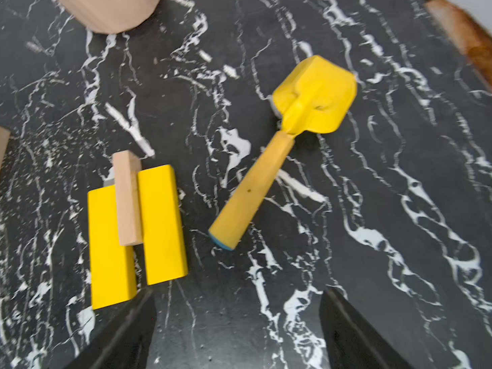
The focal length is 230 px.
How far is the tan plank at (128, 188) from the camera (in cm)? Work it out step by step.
Physical span ~ 7.6 cm
Edges: (126, 150), (133, 245)
Span in pixels = sqrt((133 - 126)**2 + (245 - 150)**2) = 95 px
Distance from the camera = focal length * physical span / span in pixels = 230 * 7.6 / 95 = 18.4 cm
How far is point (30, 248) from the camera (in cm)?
20.8
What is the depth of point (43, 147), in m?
0.234
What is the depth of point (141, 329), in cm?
7.9
